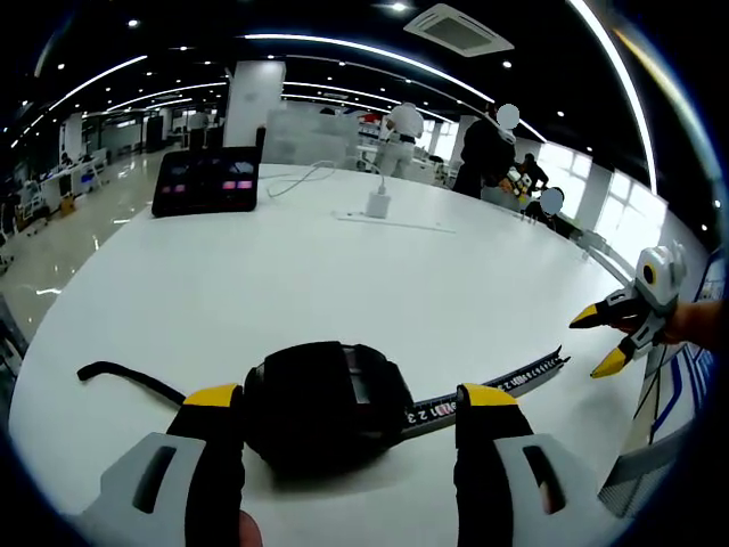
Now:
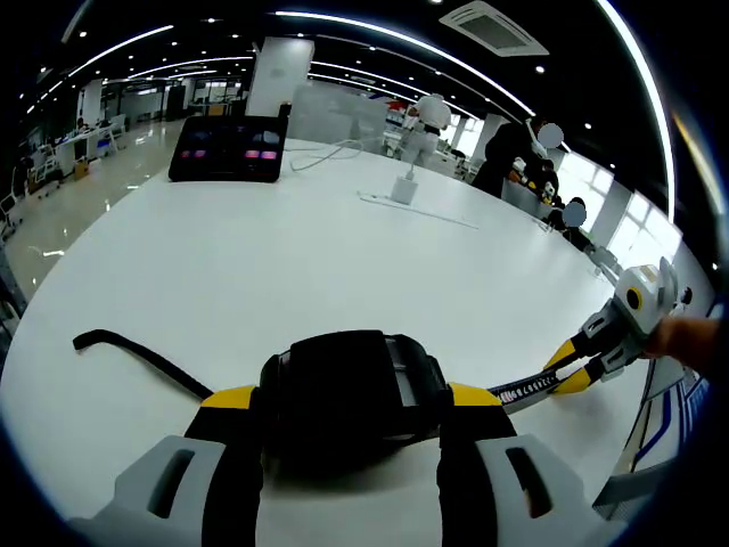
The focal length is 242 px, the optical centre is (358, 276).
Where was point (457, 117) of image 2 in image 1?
[431, 123]
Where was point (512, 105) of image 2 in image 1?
[484, 104]
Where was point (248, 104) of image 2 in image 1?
[226, 130]
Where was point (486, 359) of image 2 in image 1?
[469, 358]
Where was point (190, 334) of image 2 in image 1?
[184, 360]
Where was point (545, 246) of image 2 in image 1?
[528, 239]
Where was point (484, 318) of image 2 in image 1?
[465, 319]
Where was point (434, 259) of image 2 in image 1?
[411, 268]
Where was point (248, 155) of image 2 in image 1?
[225, 186]
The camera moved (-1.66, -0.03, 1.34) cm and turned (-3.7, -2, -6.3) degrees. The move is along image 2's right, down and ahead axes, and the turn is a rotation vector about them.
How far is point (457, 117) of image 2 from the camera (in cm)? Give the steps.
Same point in image 1: (431, 123)
Lens distortion: too large to triangulate
Depth by eye ≈ 509.0 cm
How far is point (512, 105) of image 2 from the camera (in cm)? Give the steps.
Same point in image 1: (484, 104)
Lens distortion: too large to triangulate
Depth by eye ≈ 340.4 cm
